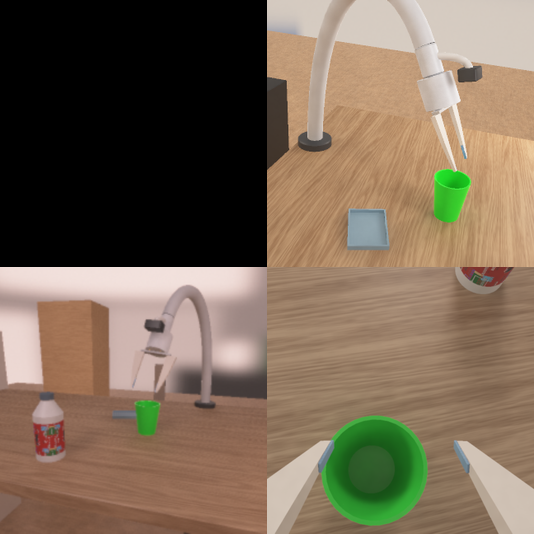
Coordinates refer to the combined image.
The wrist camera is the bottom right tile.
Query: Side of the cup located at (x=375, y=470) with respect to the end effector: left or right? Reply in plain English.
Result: With respect to the fingers, the cup located at (x=375, y=470) is located on the left.
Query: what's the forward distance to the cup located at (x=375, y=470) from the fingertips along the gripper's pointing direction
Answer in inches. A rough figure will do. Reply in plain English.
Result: The axial distance from the jaws to the cup located at (x=375, y=470) is 4 in.
